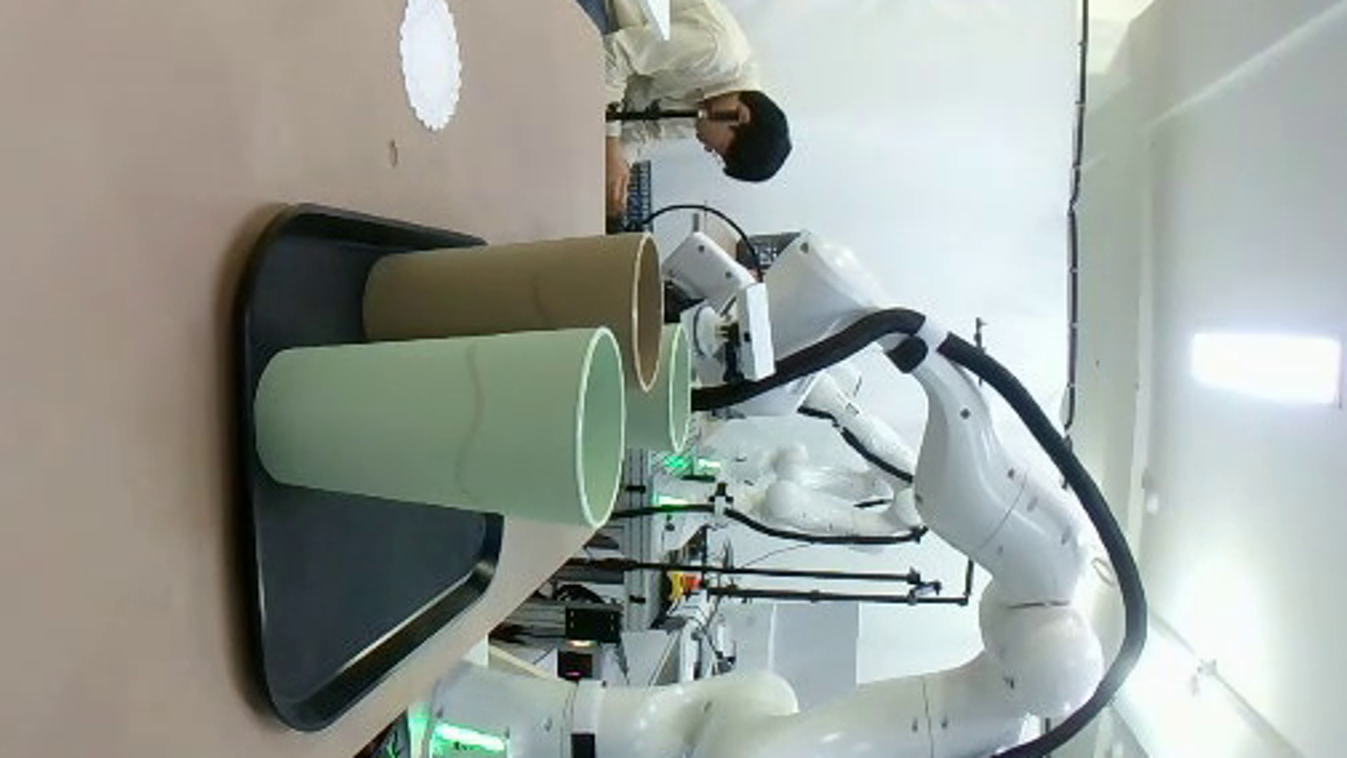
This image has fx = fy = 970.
Q: Along its longest axis, how long is the pale green tapered matte tumbler located at x=486, y=420?
[A] 0.11 m
[B] 0.16 m
A: B
